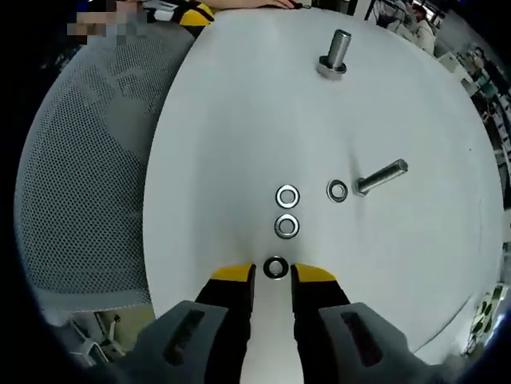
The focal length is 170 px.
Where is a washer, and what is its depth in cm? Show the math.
Location: (288, 187)
Endpoints: (275, 196), (299, 196)
Apparent size = 299 - 275 = 24 px
True size ≈ 1.9 cm
Depth = focal length · true size / apparent size = 170 · 1.9 / 24 = 13.5 cm
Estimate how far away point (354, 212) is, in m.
0.133
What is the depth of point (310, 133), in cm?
14.9
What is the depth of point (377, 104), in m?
0.159
